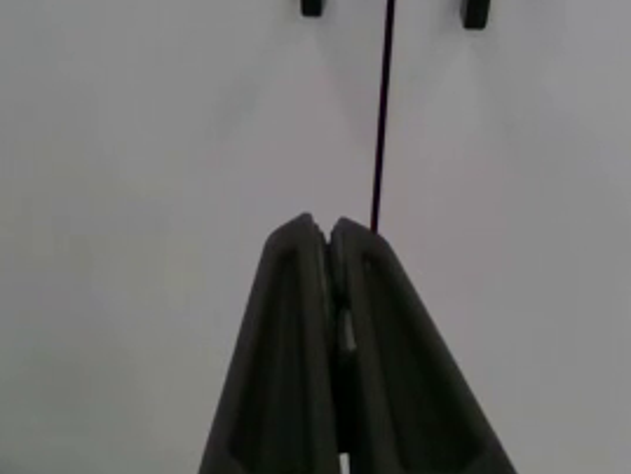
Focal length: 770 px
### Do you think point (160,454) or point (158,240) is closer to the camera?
point (158,240)

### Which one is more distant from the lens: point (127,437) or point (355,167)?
point (127,437)

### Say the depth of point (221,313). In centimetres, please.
50.6

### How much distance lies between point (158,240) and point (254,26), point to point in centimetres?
15.5

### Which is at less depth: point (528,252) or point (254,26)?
point (254,26)

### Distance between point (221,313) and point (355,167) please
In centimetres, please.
14.6

